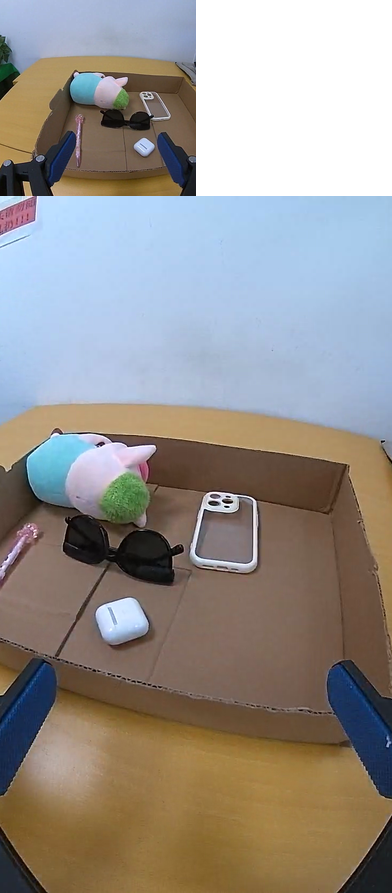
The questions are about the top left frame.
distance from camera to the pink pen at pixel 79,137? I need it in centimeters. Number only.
30
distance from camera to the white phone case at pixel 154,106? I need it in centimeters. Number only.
42
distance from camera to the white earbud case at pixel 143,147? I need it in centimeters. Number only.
28
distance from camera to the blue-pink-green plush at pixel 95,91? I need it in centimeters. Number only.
36
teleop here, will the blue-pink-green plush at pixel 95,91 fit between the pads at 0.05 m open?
no
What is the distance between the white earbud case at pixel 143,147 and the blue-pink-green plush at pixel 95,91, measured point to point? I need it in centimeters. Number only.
20
